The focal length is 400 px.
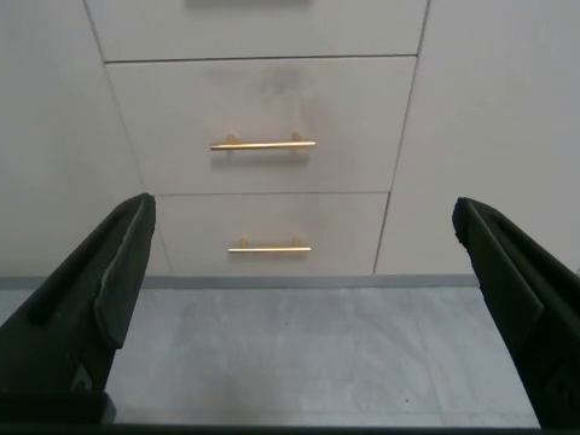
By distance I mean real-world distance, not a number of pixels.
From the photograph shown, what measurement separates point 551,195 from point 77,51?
29.46 inches

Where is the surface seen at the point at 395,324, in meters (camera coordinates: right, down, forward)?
(0.217, 0.221, 0.822)

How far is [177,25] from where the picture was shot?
463 mm

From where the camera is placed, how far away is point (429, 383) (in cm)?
74.3

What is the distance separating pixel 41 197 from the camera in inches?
26.20

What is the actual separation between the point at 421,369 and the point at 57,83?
30.39 inches

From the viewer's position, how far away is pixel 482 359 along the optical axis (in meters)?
0.780

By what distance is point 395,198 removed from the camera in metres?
0.673

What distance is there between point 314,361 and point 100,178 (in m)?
0.516

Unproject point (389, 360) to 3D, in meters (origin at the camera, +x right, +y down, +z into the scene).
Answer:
(0.194, 0.280, 0.779)

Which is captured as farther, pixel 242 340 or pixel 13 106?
pixel 242 340

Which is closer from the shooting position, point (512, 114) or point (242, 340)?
point (512, 114)

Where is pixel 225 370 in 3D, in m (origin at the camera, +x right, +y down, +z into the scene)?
(-0.126, 0.298, 0.766)

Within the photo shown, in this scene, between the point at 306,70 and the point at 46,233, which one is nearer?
the point at 306,70

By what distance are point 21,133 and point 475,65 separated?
2.098ft

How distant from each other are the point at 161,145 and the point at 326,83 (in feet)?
0.848

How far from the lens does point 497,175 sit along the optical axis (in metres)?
0.640

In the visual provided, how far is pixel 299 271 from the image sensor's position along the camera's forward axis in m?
0.825

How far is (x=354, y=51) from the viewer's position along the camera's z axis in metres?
0.491

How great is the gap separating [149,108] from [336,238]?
39.7 centimetres

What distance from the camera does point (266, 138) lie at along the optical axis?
1.907 feet
